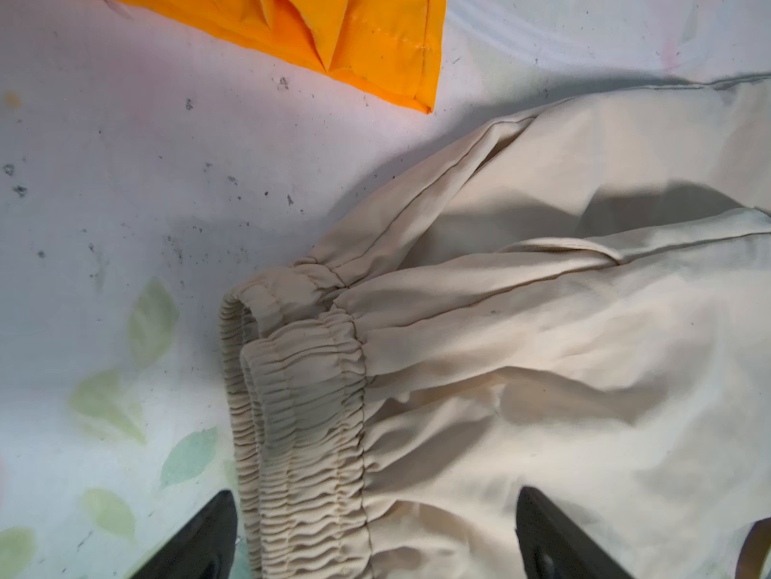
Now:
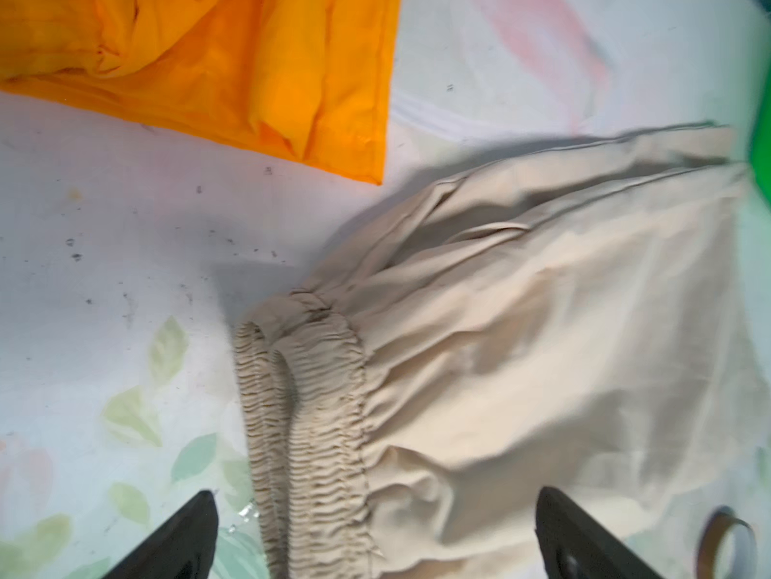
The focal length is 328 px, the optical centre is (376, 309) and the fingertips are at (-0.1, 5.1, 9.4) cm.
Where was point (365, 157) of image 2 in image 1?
[413, 70]
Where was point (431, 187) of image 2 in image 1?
[489, 127]
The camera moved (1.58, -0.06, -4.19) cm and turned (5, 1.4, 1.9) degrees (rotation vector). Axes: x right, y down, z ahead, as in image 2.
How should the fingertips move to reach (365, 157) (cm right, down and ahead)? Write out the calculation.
In image 1: (413, 70)
Lens distortion: small
Corrected for the turn = (413, 70) rotated by (-5, -1.4, -1.9) degrees = (396, 111)
Disparity in y = 111 − 157 = -46 px
Pixels from centre = 111 − 309 = -198 px
Depth = (focal length × move down − pixels from centre × move ahead) ÷ disparity = (328 × (-0.06) − (-198) × (-4.19)) ÷ (-46) = (-19.68 − 829.62) ÷ (-46) = -849.3 ÷ (-46) = 18.5 cm
Right of the camera ≈ -0.6 cm
Down from the camera ≈ -8.1 cm
Offset = (right, down, depth) − fingertips = (-0.6, -8.1, 18.5) − (-0.1, 5.1, 9.4) = (-0.5, -13.2, 9.1) cm
Would the fingertips close on that exact spot? no
